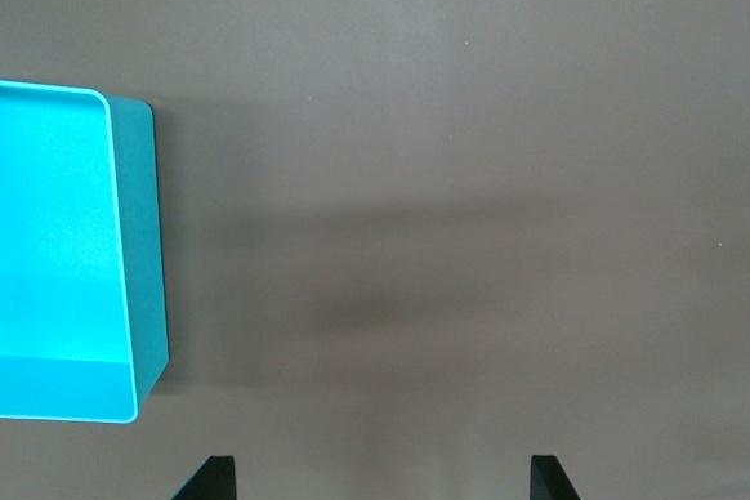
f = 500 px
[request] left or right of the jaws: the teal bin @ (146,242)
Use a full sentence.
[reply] In the photo, the teal bin @ (146,242) is found to the left of the gripper.
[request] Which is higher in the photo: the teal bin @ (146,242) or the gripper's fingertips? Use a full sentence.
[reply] In the photo, the teal bin @ (146,242) appears higher than the gripper's fingertips.
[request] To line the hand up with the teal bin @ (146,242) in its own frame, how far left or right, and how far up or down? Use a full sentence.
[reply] Aligning the claw with the teal bin @ (146,242) in the gripper's own frame takes 26.4 centimeters to the left and 6.5 centimeters up.
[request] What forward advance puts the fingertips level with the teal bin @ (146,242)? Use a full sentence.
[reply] Depth-wise, along the approach, the teal bin @ (146,242) lies in front of the fingers by 34.5 centimeters.
